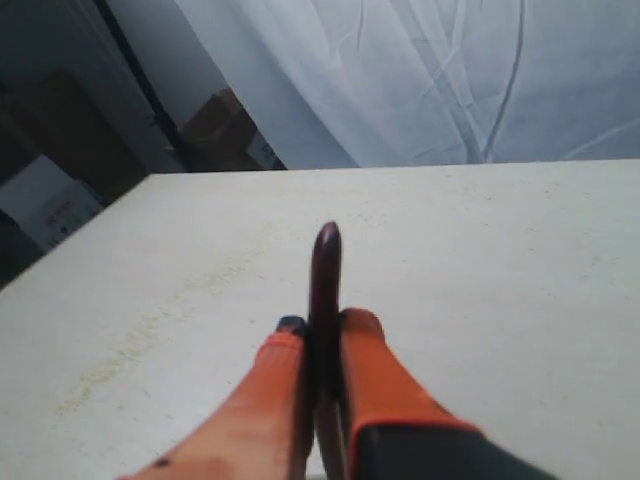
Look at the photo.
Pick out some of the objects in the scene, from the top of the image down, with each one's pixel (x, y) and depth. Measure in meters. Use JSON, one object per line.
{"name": "white plastic sheet", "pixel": [328, 83], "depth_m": 0.703}
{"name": "brown cardboard box", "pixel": [55, 114], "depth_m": 1.571}
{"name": "black metal pole", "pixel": [162, 119], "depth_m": 0.910}
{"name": "brown cardboard box", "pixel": [225, 137], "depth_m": 0.907}
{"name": "white box", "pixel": [42, 200], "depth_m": 1.367}

